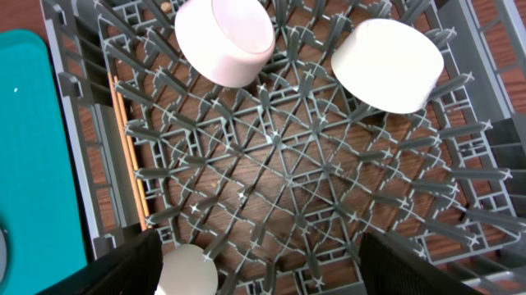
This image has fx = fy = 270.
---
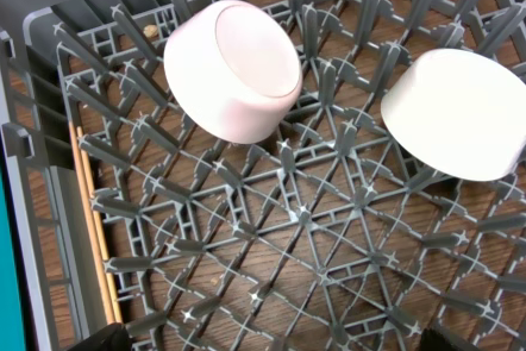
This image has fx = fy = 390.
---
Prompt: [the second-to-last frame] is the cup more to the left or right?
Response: right

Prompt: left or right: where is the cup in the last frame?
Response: right

